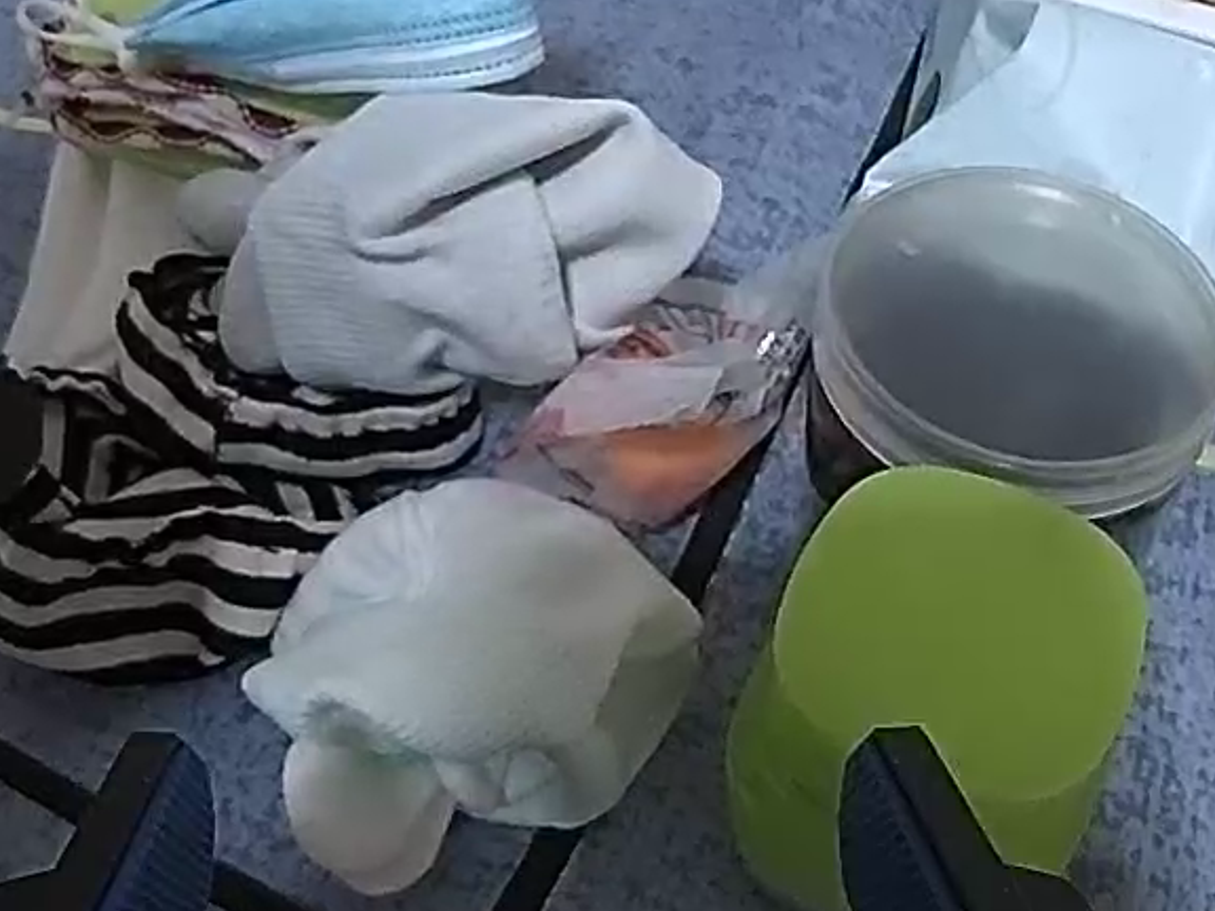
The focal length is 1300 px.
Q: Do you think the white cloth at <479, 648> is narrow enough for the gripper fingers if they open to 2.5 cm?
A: no
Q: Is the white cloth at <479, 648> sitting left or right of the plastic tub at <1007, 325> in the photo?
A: left
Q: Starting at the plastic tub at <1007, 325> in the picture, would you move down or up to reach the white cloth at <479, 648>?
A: down
